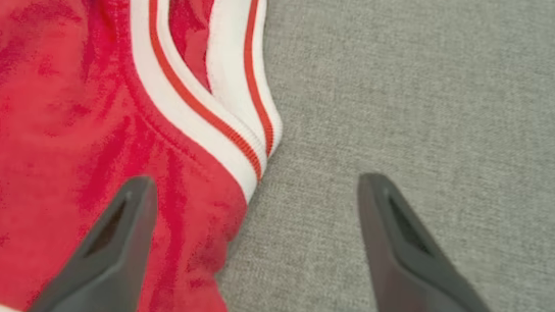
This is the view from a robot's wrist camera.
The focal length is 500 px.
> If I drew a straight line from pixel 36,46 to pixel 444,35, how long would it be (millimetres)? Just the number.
168
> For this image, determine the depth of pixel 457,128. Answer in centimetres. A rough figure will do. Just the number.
19
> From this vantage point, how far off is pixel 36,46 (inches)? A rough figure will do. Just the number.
6
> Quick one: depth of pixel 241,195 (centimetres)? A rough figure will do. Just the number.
15
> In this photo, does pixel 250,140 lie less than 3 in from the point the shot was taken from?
Nope
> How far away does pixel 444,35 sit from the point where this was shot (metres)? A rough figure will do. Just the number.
0.23
